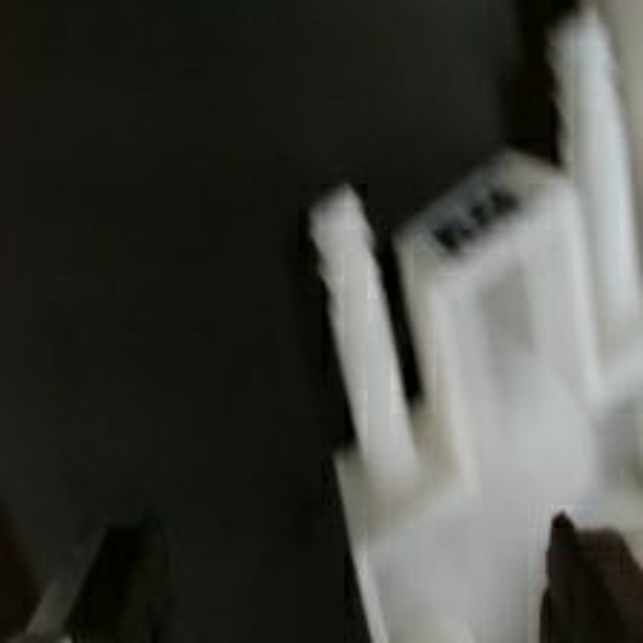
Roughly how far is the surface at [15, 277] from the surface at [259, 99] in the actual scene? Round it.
It's about 8 cm.
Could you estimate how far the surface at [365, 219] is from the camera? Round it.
The depth is 14 cm.
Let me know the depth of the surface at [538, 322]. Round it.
The camera is 15 cm from the surface at [538, 322].
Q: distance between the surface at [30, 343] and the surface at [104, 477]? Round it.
approx 3 cm
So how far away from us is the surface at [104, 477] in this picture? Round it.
About 14 cm from the camera.
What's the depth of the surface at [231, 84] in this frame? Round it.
Somewhere near 13 cm.
